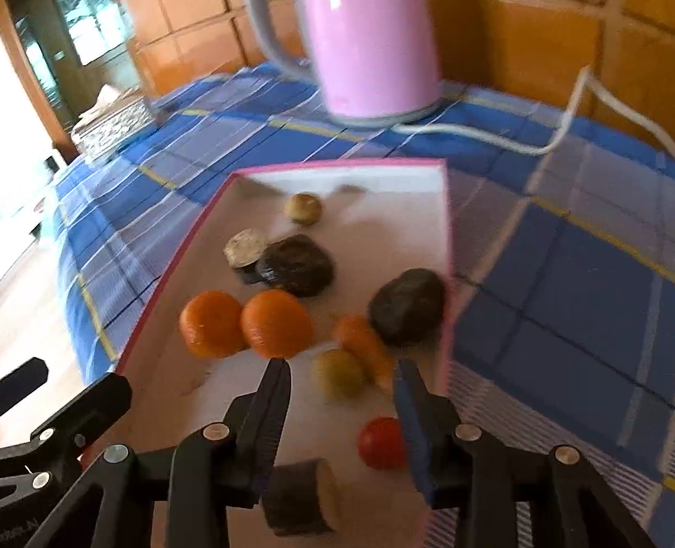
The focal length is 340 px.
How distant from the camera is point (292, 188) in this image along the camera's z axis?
29.2cm

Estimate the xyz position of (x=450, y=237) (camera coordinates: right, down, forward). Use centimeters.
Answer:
(6.6, -2.1, 19.2)

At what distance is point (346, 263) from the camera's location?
0.232 metres

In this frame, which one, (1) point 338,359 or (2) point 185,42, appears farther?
(2) point 185,42

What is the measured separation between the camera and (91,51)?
8.530 feet

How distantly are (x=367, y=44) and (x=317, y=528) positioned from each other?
37.5 cm

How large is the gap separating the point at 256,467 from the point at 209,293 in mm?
140

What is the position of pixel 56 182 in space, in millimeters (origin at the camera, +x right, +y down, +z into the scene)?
(-676, -222, 595)

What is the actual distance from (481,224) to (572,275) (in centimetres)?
7.8

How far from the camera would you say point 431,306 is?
16.3 centimetres

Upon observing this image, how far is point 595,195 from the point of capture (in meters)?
0.235

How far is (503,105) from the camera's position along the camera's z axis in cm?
34.6

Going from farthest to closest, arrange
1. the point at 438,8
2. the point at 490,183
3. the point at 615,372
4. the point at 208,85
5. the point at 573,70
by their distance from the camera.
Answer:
the point at 208,85
the point at 438,8
the point at 573,70
the point at 490,183
the point at 615,372

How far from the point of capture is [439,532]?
119 millimetres

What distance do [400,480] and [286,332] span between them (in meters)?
0.094

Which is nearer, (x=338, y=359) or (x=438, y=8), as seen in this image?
(x=338, y=359)

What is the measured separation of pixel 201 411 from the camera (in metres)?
0.180
